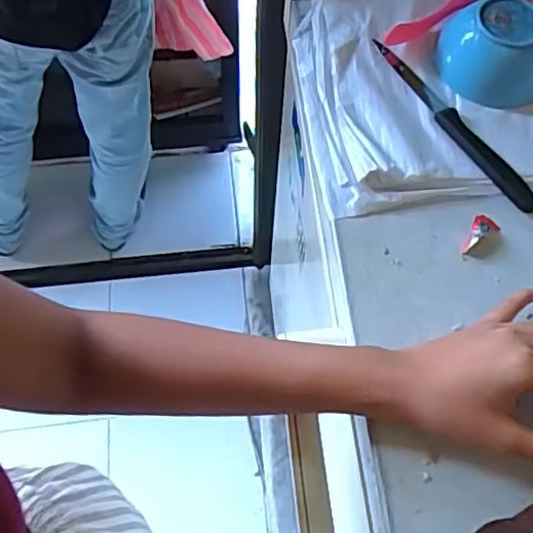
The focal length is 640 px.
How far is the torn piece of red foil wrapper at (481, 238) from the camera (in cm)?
47.8
